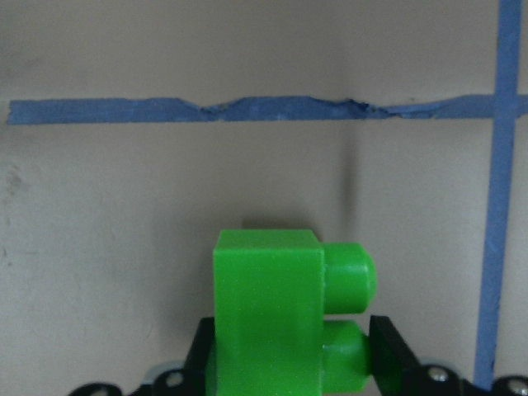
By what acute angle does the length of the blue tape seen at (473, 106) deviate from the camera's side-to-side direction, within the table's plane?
1 deg
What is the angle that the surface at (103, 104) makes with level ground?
0 deg
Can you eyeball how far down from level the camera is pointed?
82 deg
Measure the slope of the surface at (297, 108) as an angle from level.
0 deg
